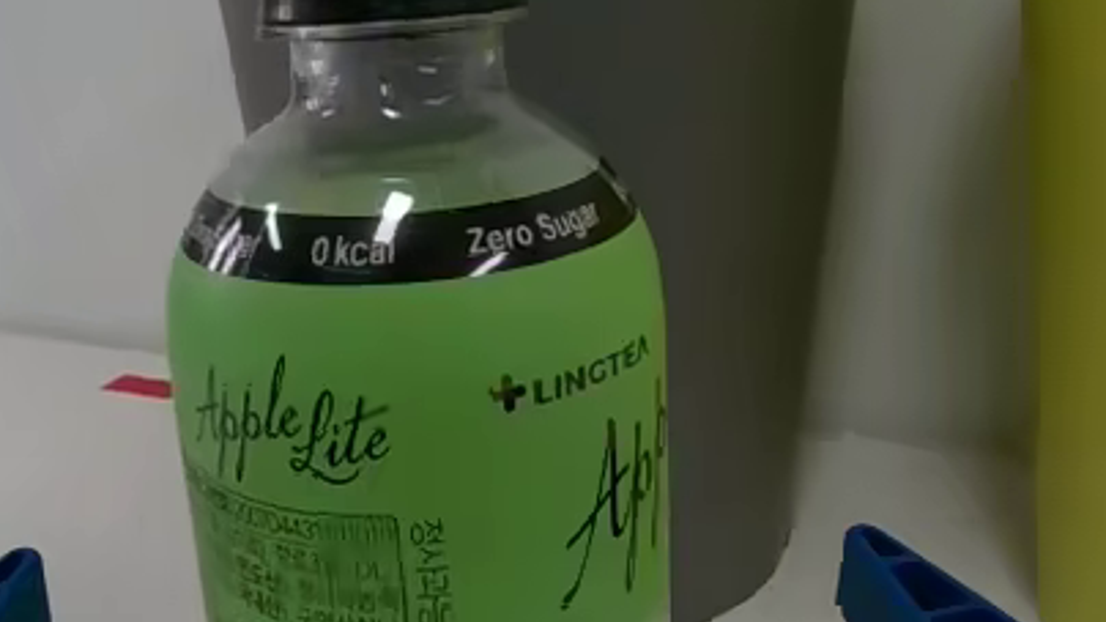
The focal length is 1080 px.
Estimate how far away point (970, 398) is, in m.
0.407
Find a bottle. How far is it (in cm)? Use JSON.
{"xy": [420, 379], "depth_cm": 10.8}
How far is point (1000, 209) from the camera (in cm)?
38.2
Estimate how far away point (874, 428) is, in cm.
42.4
